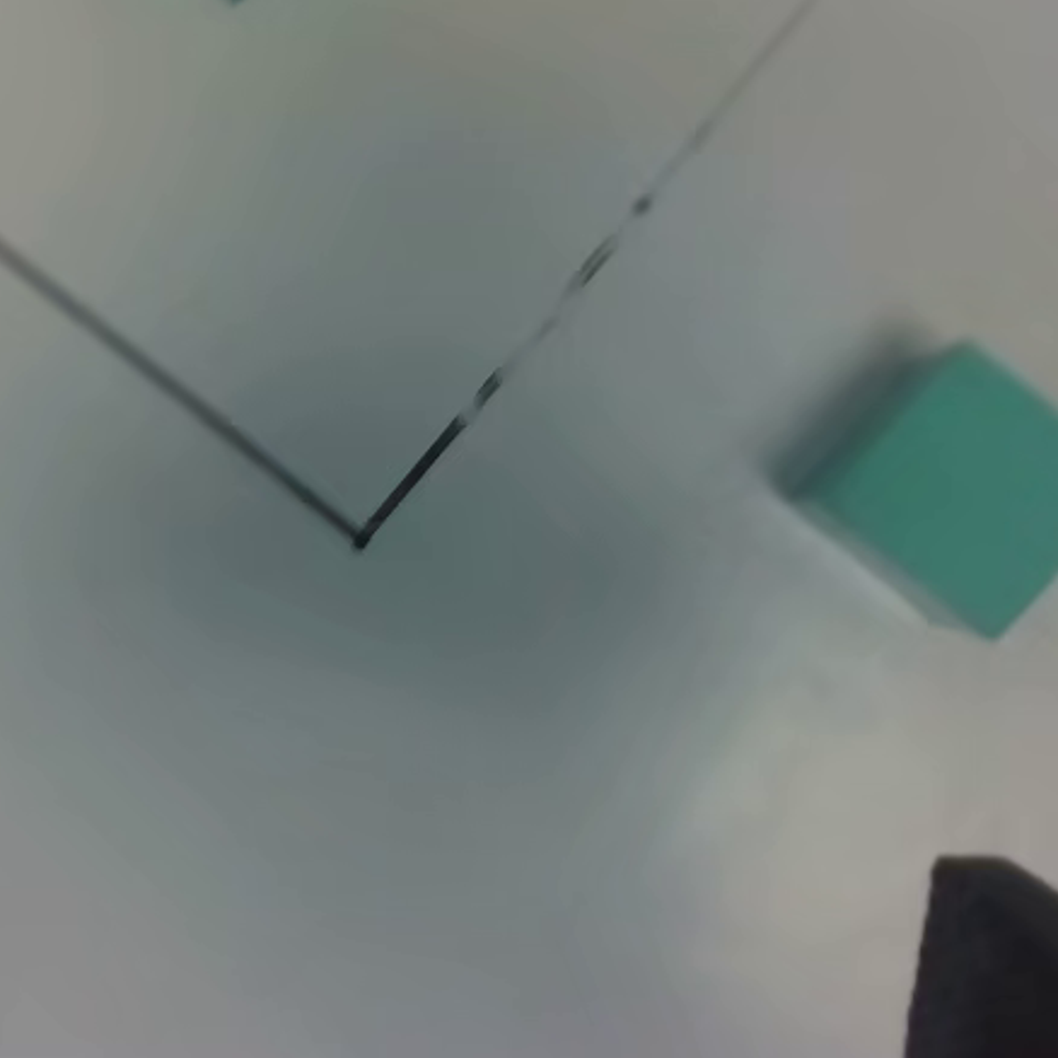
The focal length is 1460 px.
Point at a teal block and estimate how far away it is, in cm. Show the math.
Pixel: (969, 491)
Edge pixels: (894, 575), (1045, 399)
Apparent span = sqrt((1045 - 894)^2 + (575 - 399)^2) = 232 px
Physical span: about 4.1 cm
Depth = focal length * physical span / apparent span = 1460 * 4.1 / 232 = 25.8 cm
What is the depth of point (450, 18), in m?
0.313
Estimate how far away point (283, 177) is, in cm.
31.8
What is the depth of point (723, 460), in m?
0.311
